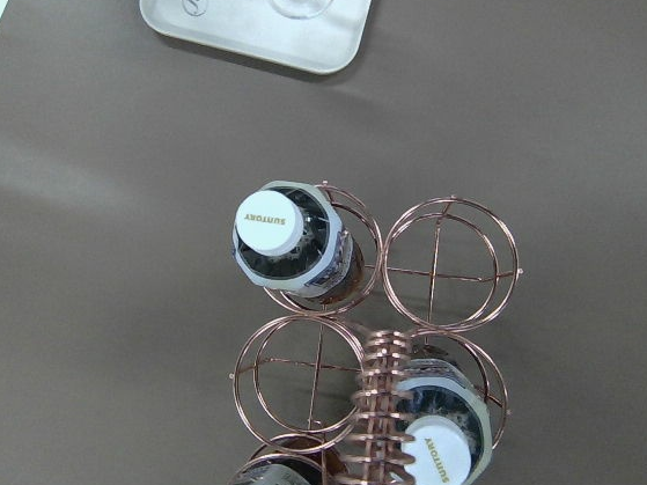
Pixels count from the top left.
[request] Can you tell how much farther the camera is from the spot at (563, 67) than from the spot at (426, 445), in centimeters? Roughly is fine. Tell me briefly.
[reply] About 21 cm.
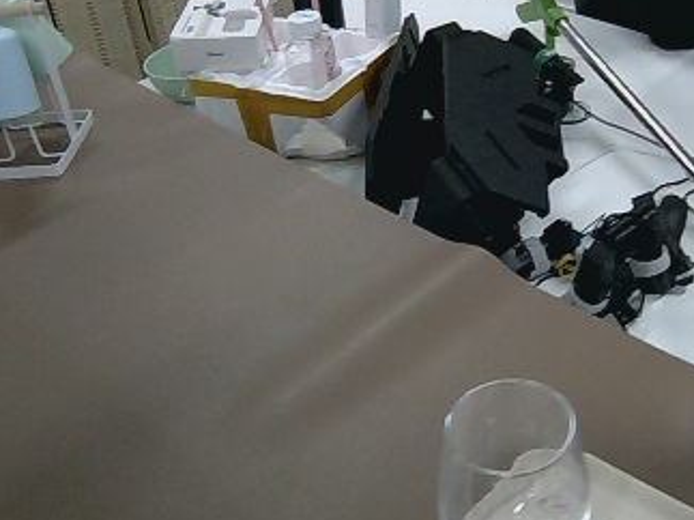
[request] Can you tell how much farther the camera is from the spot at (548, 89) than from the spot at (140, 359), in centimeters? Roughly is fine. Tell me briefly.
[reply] About 38 cm.
